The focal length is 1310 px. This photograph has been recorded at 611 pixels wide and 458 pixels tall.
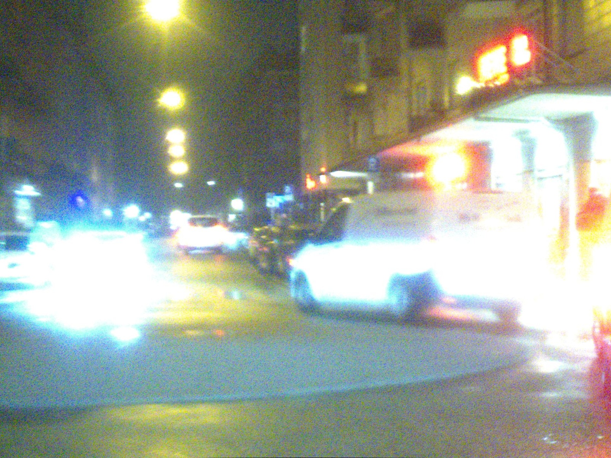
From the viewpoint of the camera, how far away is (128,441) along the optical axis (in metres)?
8.58

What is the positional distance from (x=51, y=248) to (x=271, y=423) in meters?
20.3

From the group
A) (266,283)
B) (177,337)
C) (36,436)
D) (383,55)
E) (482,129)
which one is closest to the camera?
(36,436)

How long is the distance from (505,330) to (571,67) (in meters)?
10.6

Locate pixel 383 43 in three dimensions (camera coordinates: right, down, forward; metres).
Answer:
(3.15, -7.45, 52.83)

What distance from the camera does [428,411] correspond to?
9.65 m

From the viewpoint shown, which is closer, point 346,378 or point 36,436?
point 36,436

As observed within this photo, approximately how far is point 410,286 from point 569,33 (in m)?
10.6

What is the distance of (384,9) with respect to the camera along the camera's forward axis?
155 feet

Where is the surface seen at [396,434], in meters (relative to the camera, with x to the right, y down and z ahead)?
(0.61, 1.37, 8.74)

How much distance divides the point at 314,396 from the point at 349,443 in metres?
1.85

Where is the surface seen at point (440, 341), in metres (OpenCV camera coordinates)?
(1.49, 1.24, 14.44)

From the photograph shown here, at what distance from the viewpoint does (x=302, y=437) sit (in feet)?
28.1

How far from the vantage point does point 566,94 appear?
2278cm

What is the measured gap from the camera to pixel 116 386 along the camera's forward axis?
1085cm

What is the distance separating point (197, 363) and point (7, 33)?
49.8 m

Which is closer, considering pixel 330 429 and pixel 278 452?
pixel 278 452

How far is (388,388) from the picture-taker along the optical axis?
10.7 metres

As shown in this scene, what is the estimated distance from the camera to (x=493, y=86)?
29.7 meters

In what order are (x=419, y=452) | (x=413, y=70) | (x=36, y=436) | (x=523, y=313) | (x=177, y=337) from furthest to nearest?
(x=413, y=70), (x=523, y=313), (x=177, y=337), (x=36, y=436), (x=419, y=452)

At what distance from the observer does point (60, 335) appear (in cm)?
1590

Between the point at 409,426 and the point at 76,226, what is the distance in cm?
2073

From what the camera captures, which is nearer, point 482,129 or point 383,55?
point 482,129
